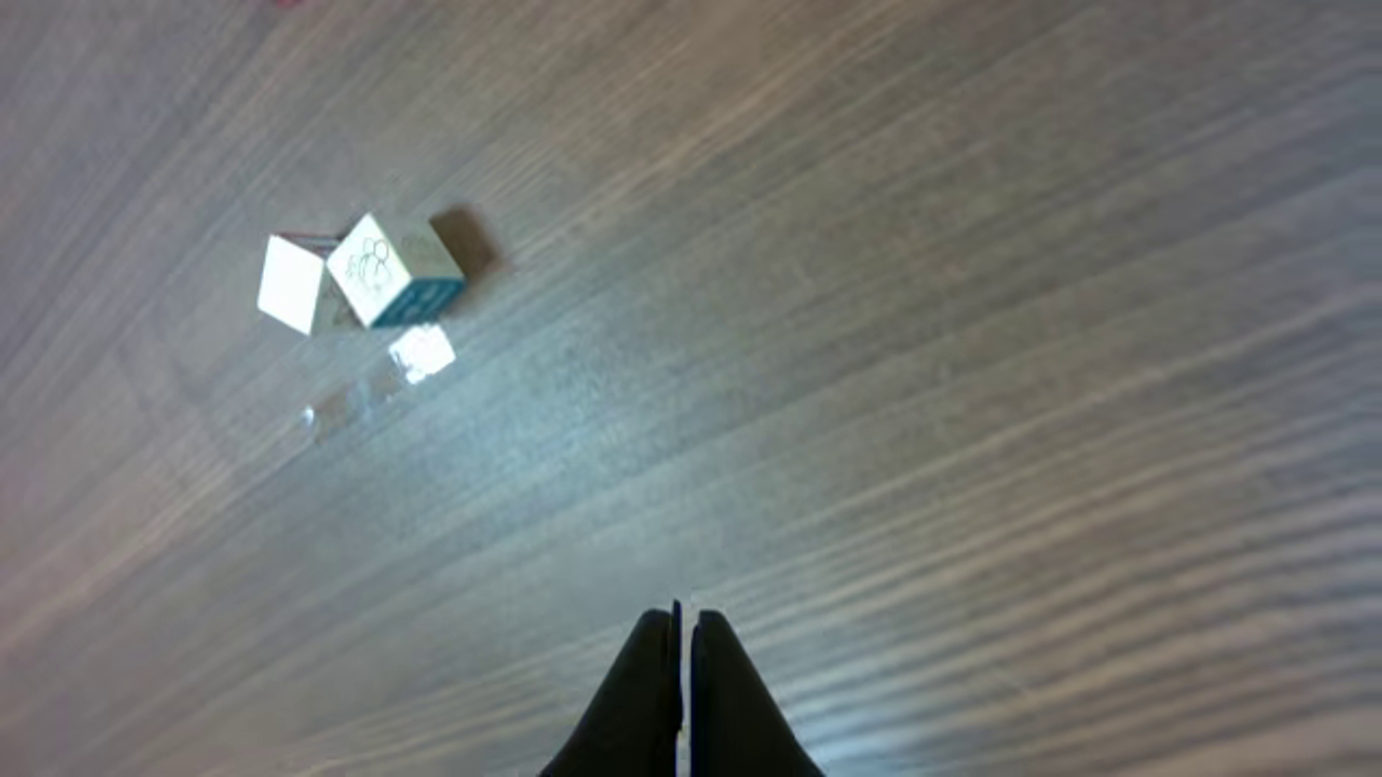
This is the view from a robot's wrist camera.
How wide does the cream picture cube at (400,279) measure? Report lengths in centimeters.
approximately 4.0 centimeters
